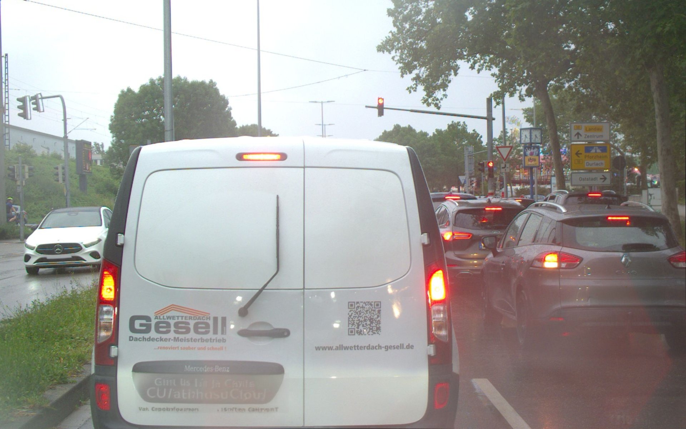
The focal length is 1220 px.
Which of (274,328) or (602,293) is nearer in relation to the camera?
(274,328)

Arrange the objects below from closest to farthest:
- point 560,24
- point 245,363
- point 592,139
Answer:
1. point 245,363
2. point 560,24
3. point 592,139

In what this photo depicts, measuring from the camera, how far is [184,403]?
5.46 metres

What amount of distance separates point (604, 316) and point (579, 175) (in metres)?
32.6

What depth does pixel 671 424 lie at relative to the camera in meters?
11.4

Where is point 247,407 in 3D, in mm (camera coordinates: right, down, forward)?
(-416, 869, 5421)

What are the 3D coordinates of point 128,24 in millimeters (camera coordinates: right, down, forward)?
(-976, -847, 5625)

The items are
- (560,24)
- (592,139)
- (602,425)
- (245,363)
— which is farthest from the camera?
(592,139)

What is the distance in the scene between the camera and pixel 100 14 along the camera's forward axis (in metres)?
5.53

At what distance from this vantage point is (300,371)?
550 cm

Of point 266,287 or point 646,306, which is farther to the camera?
point 646,306

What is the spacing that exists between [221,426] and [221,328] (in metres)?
0.43

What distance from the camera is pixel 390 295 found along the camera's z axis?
18.1 ft

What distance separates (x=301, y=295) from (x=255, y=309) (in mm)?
213

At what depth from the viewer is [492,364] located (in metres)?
5.52

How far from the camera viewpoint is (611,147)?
143ft

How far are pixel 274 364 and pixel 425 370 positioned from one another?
68 cm

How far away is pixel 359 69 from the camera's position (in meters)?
5.48

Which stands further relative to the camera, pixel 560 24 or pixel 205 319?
pixel 560 24

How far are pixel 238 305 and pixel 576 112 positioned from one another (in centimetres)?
3920

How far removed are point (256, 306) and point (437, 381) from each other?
2.89 ft

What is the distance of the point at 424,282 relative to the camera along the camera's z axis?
18.2 ft

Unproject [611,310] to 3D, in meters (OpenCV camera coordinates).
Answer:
(2.48, 0.91, 11.22)
